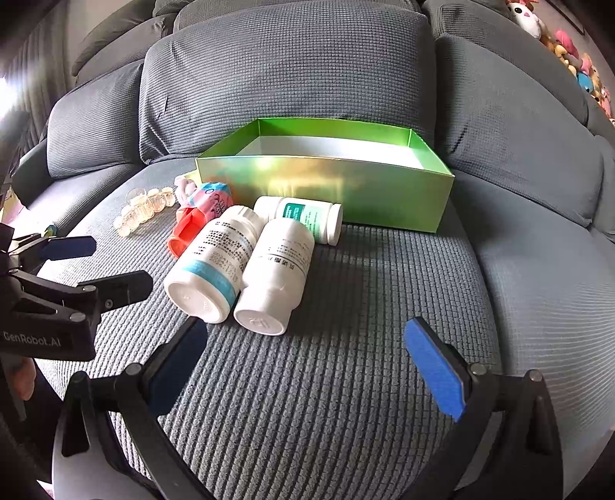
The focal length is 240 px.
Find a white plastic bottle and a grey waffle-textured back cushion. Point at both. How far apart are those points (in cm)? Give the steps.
White plastic bottle: pixel (276, 271), depth: about 16.4 cm
Grey waffle-textured back cushion: pixel (364, 61), depth: about 29.6 cm
Difference across the image: about 35.4 cm
Depth difference = 29.6 - 16.4 = 13.2 cm
Straight-line distance = sqrt(difference across the image^2 + depth difference^2) = sqrt(35.4^2 + 13.2^2) = 37.8 cm
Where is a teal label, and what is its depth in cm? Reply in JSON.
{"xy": [310, 215], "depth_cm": 21.0}
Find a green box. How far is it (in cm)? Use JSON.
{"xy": [387, 179], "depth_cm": 20.3}
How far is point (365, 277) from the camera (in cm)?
20.2
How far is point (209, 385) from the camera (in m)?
0.136
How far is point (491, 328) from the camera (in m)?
0.162
